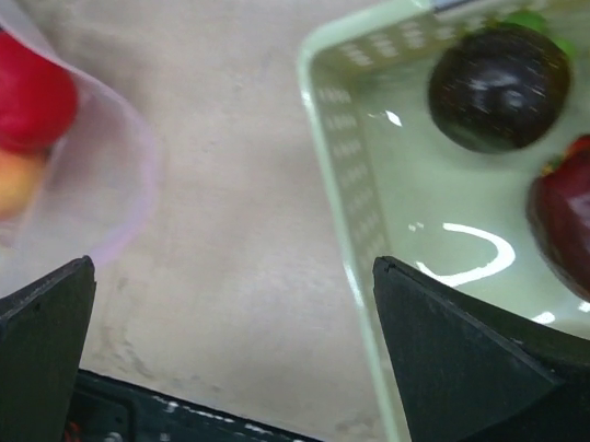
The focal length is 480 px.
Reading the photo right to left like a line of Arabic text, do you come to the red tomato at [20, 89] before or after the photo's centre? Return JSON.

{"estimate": "after"}

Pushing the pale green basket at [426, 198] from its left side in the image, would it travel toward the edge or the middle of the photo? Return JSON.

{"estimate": "the edge"}

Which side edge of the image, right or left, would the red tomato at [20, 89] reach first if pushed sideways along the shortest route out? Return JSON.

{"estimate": "left"}

